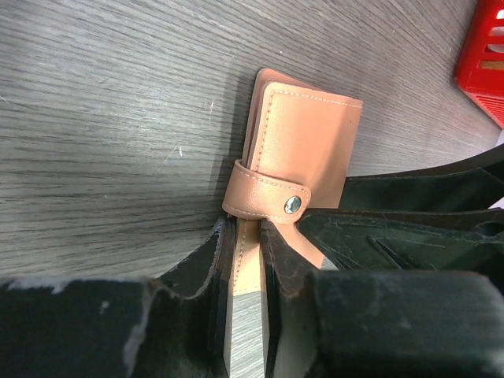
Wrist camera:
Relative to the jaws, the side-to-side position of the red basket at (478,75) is 20.9cm right.
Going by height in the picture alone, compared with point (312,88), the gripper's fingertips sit lower.
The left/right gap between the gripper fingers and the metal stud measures 2.3cm right.
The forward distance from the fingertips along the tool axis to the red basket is 17.4cm.
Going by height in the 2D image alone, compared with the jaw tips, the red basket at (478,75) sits higher.
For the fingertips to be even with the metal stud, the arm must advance 0.8cm.
